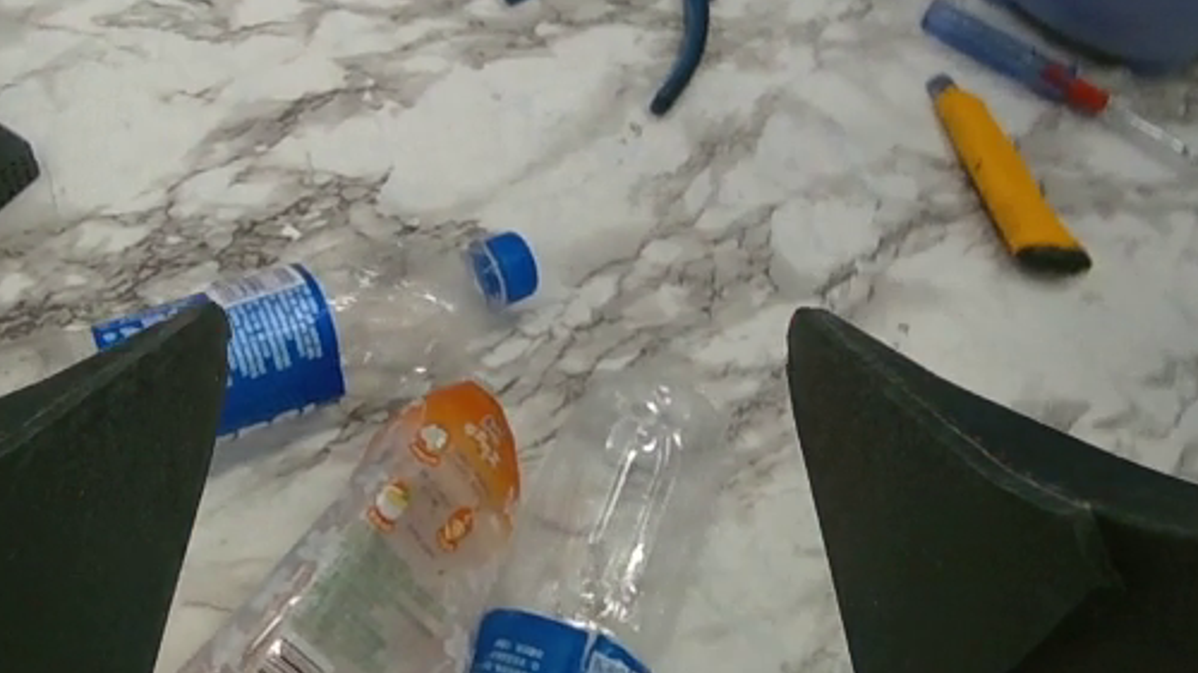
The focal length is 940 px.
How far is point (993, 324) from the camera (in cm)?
47.8
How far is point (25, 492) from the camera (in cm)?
9.1
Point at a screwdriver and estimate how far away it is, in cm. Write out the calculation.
Position in the image: (964, 32)
Endpoints: (925, 14), (1187, 144)
Apparent size = √((1187 − 925)² + (144 − 14)²) = 292 px
Actual size ≈ 18.8 cm
Depth = focal length × actual size / apparent size = 940 × 18.8 / 292 = 60.5 cm
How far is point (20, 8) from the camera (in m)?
0.449
